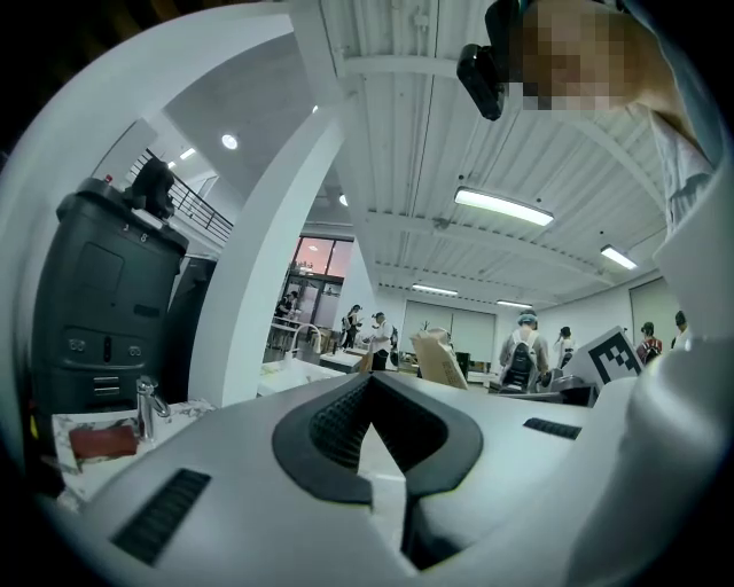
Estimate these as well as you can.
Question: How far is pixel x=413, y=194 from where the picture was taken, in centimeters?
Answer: 202.3 centimeters

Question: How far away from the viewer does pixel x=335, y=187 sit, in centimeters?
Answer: 477.5 centimeters

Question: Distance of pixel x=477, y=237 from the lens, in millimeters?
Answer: 2276 millimeters

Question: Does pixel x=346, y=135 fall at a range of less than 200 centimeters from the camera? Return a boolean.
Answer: True

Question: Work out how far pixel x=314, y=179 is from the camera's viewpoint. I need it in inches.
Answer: 33.5 inches

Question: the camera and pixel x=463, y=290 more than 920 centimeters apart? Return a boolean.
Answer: False

